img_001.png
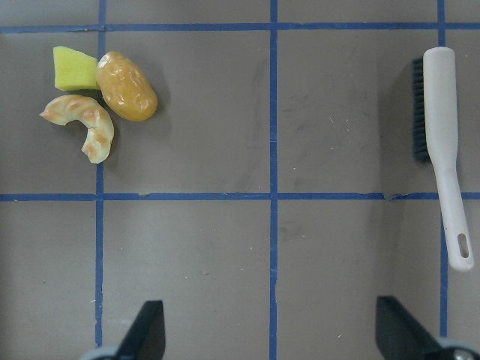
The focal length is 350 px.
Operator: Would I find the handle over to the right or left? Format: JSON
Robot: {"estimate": "right"}
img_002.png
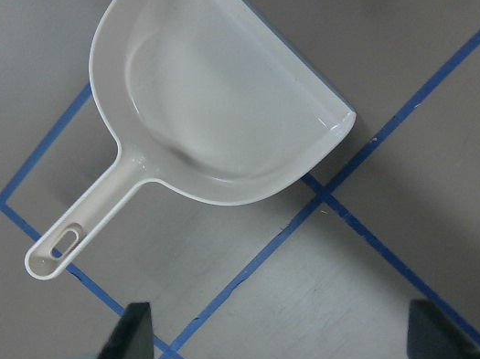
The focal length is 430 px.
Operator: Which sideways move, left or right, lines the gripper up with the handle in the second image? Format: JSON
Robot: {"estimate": "left"}
